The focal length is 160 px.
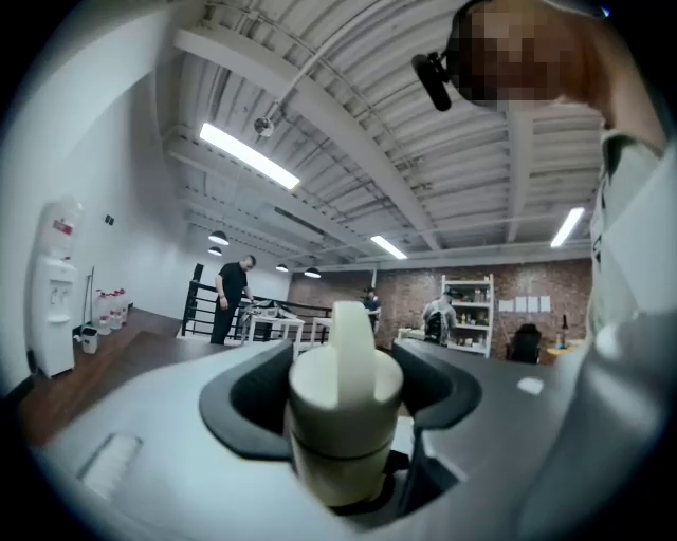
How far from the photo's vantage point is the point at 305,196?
2.85 metres

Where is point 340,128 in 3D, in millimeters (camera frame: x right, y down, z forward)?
(-2, -1326, 1233)

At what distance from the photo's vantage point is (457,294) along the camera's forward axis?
9.281 feet

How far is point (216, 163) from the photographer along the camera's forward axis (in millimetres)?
1888

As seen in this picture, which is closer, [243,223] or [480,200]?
[480,200]

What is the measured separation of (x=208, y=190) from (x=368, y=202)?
365.1cm

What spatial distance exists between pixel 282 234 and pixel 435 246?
4.13m

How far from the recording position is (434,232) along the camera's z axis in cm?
299.2

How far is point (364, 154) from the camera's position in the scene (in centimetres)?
149.9

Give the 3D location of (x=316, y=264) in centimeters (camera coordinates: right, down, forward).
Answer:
(-93.3, -9.3, 627.6)

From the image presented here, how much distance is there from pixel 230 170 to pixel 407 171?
2740 mm

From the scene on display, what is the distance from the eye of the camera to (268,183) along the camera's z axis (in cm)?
251.9

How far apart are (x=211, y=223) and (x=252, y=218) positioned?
6.906ft

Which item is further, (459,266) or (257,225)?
(257,225)

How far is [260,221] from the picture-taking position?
4.16 metres

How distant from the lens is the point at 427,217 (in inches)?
107.54

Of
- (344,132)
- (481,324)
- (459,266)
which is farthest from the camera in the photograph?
(459,266)

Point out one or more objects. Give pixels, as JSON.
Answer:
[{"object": "cream lid", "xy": [345, 391]}]
